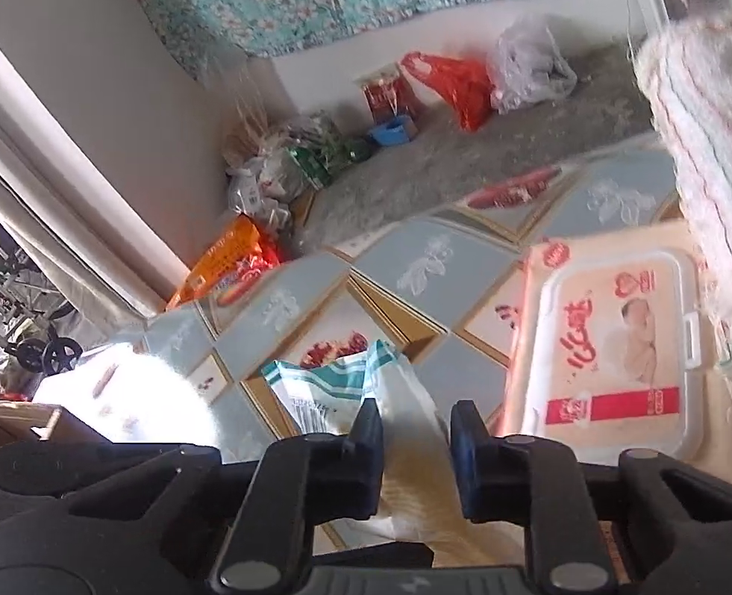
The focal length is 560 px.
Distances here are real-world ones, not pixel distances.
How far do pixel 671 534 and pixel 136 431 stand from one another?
0.51 metres

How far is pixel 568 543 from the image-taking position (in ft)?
0.20

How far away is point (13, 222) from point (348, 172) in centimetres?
112.3

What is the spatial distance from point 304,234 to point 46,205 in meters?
0.83

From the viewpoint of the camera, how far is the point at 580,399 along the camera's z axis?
0.21 m

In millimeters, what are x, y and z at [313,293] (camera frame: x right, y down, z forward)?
(-45, -4, 475)

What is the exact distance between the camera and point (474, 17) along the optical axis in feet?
4.94

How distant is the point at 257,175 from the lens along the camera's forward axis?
5.881 feet

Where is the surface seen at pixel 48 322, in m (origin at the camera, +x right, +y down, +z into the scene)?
(-1.254, 0.103, 1.940)

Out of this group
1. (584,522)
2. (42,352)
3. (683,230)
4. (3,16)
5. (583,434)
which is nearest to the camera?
(584,522)

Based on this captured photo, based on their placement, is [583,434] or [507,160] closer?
[583,434]

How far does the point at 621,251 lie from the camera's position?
0.25 metres

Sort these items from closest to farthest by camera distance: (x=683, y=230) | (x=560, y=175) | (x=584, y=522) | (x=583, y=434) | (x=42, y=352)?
(x=584, y=522) < (x=583, y=434) < (x=683, y=230) < (x=560, y=175) < (x=42, y=352)

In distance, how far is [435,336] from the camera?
361 mm

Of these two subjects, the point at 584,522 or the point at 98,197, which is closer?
the point at 584,522

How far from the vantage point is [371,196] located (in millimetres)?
1585

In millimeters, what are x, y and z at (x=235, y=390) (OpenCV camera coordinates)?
(-108, 76, 447)

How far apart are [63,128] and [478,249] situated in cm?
145.2

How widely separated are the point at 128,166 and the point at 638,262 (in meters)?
1.65

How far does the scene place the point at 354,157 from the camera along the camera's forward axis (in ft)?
5.89

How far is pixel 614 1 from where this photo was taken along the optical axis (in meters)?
1.35

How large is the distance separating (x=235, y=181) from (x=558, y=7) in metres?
1.20

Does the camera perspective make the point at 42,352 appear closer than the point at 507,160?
No
